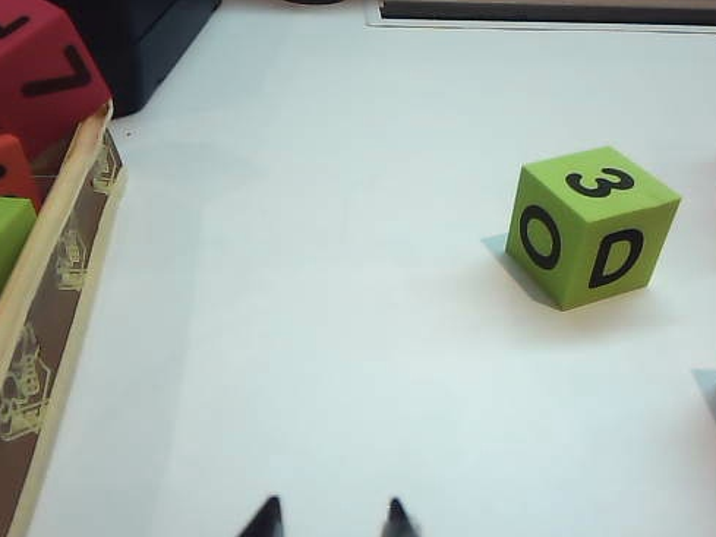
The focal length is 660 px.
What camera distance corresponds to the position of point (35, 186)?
0.314m

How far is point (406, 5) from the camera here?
2.009 feet

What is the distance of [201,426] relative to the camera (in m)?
0.246

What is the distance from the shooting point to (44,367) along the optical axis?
244 millimetres

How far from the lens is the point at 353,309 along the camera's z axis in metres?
0.294

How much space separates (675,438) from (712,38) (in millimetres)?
465

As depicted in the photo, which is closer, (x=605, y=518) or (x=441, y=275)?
(x=605, y=518)

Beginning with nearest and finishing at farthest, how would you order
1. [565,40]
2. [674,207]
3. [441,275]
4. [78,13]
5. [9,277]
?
[9,277] → [674,207] → [441,275] → [78,13] → [565,40]

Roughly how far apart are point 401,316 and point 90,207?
0.148 m

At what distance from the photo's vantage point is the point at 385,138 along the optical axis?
16.39 inches

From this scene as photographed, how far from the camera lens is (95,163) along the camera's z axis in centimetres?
31.0

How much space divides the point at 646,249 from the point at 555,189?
5.2 cm

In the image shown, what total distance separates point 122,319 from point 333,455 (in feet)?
0.371

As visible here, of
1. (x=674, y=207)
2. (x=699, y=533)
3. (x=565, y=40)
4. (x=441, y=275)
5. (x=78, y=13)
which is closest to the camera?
(x=699, y=533)

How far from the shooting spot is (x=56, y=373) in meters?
0.254

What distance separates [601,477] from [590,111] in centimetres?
29.8

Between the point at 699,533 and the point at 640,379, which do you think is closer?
the point at 699,533

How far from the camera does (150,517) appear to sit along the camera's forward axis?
0.219 meters

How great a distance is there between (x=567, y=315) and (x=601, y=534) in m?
0.104

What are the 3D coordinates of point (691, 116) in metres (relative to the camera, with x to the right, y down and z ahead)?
(0.233, -0.106, 0.452)

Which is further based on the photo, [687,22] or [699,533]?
[687,22]

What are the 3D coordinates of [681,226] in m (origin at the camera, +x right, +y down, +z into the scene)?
(0.174, -0.023, 0.349)

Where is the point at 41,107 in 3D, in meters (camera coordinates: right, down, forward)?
(-0.140, -0.072, 0.306)
